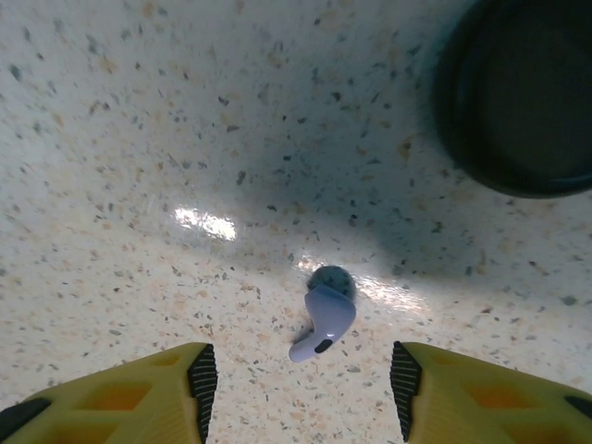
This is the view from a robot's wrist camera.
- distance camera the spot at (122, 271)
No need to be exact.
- 5 in
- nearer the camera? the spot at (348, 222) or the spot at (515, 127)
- the spot at (515, 127)
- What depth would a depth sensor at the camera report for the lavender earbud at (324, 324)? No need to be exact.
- 4 in
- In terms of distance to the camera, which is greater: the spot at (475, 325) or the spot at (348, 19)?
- the spot at (475, 325)
